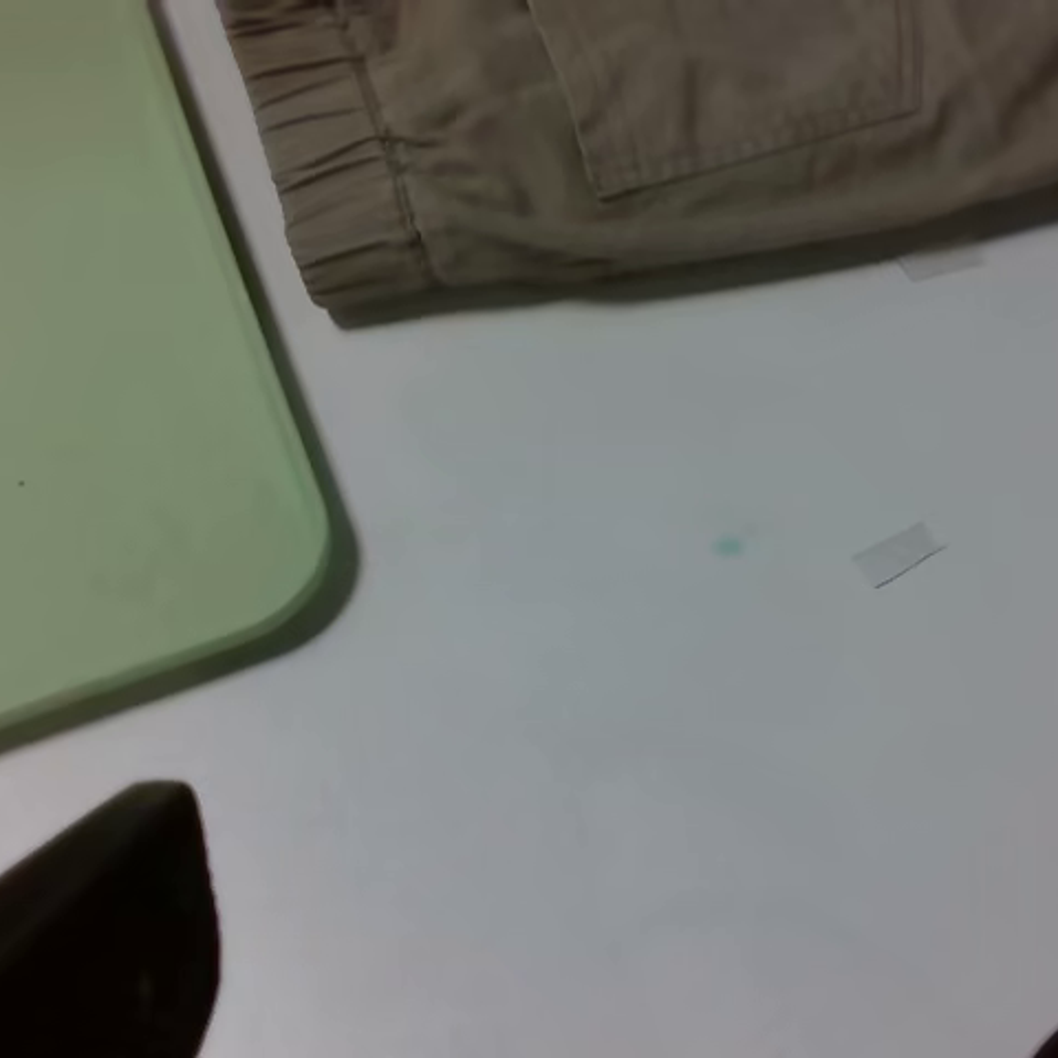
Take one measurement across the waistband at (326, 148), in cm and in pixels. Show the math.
Actual span ≈ 4.1 cm
Edges: (270, 165), (387, 130)
Span in pixels = √((387 − 270)² + (165 − 130)²) = 122 px
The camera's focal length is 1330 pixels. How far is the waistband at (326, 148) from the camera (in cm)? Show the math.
Distance from the camera = focal length × actual span ÷ span in pixels = 1330 × 4.1 ÷ 122 = 44.7 cm
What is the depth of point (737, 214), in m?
0.48
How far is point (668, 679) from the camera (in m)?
0.40
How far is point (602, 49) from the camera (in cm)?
49.1
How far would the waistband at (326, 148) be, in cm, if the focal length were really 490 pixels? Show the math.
Distance from the camera = focal length × actual span ÷ span in pixels = 490 × 4.1 ÷ 122 = 16.5 cm
